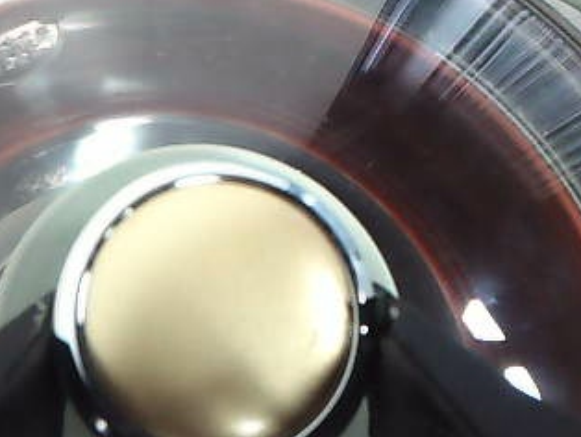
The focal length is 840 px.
the point at (80, 39) z distance from camera	213mm
nearer of the point at (548, 32) and the point at (282, 424)	the point at (282, 424)
the point at (546, 343) distance from viewpoint	227mm
the point at (565, 137) range from camera	220mm
